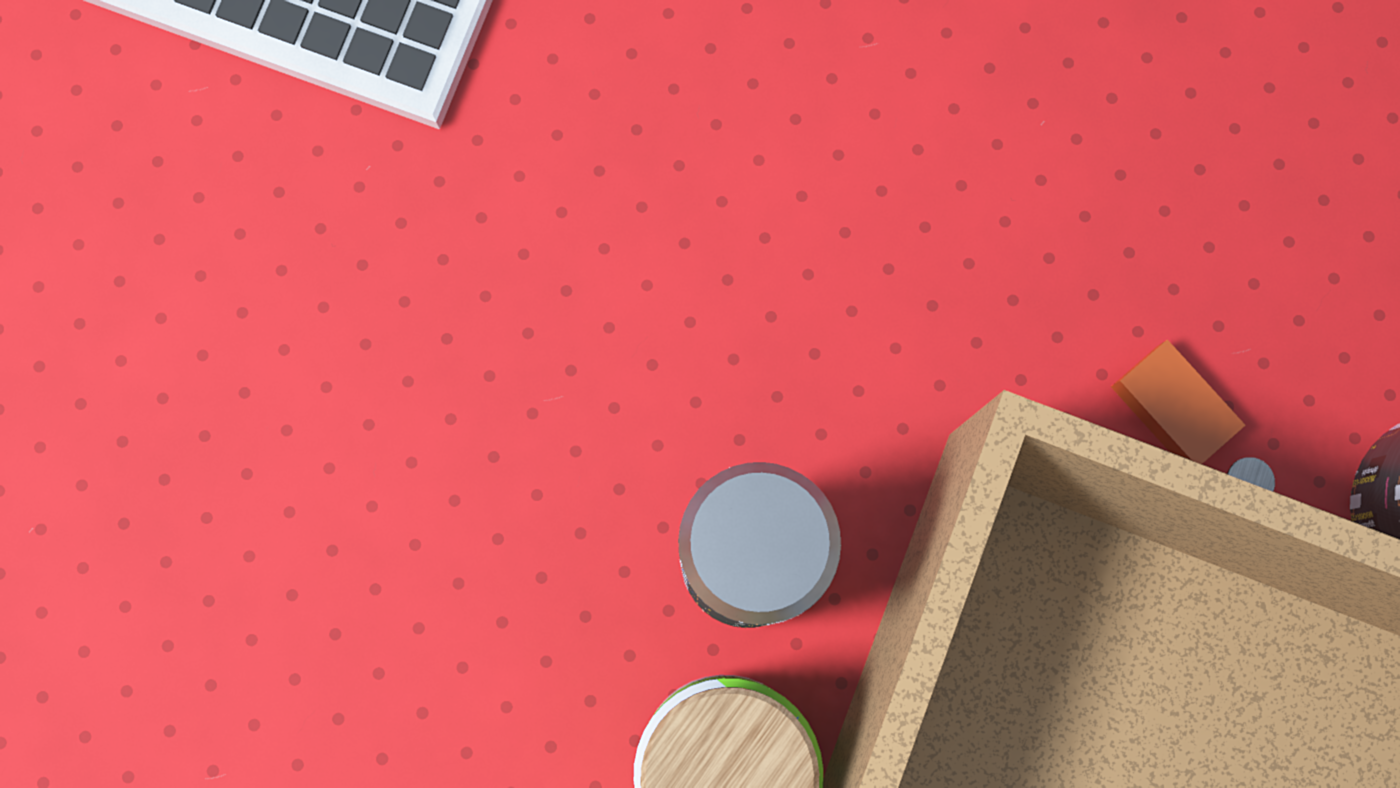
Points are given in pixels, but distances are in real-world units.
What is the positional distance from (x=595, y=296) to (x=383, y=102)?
0.119 metres

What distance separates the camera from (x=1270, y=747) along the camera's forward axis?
0.650 m

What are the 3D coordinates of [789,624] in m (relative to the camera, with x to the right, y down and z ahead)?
(0.036, 0.093, 0.660)

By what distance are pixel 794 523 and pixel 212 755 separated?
27.4 centimetres

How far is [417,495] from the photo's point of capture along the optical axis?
0.667 m

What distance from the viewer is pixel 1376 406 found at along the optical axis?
0.674m

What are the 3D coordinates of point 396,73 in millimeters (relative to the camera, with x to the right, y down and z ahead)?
(-125, -132, 676)

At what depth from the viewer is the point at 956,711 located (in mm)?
652

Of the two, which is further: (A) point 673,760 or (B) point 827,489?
(B) point 827,489

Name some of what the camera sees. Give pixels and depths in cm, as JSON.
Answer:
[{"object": "can", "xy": [758, 545], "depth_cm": 53.1}]

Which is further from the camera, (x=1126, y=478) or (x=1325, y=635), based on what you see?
(x=1325, y=635)

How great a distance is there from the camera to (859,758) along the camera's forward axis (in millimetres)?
561

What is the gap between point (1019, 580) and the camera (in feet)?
2.164

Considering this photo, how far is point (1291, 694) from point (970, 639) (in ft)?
0.424

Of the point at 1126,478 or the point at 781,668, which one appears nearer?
the point at 1126,478

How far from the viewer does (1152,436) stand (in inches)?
26.44

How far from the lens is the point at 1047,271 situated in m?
0.682

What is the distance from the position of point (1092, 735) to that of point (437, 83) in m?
0.375
